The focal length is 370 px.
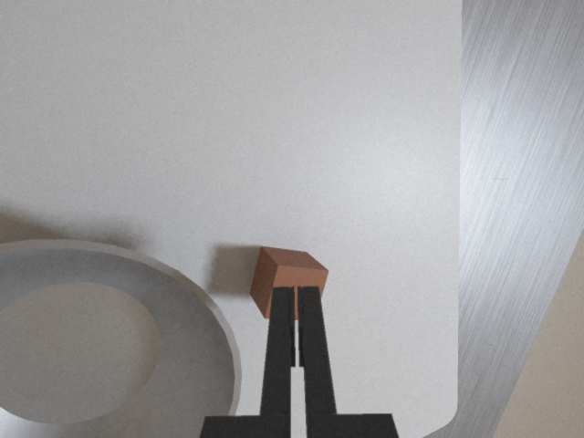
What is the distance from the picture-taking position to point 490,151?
0.742 ft

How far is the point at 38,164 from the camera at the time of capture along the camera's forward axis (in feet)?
0.464

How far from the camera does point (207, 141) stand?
16.2 centimetres

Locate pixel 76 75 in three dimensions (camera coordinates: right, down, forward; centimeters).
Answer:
(-8.1, -5.4, 13.8)

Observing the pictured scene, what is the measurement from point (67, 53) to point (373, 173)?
5.78 inches

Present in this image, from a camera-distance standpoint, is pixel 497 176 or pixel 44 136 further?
pixel 497 176

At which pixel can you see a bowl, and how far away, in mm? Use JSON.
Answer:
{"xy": [109, 345], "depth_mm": 166}

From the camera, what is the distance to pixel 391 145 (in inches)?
7.81

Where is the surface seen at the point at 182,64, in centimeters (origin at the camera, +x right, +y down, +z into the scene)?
(-4.5, -6.4, 15.1)

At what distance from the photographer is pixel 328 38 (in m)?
0.170

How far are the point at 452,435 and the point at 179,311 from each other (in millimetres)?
253

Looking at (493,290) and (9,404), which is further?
(493,290)

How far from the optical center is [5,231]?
0.143 meters

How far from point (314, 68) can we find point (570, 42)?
0.578ft

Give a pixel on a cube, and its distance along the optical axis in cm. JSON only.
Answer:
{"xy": [284, 274], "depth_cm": 16.4}

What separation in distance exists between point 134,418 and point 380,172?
0.174m

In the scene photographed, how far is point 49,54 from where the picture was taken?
0.134 m

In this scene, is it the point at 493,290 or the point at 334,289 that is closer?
the point at 334,289

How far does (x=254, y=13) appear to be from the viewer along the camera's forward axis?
6.13 inches
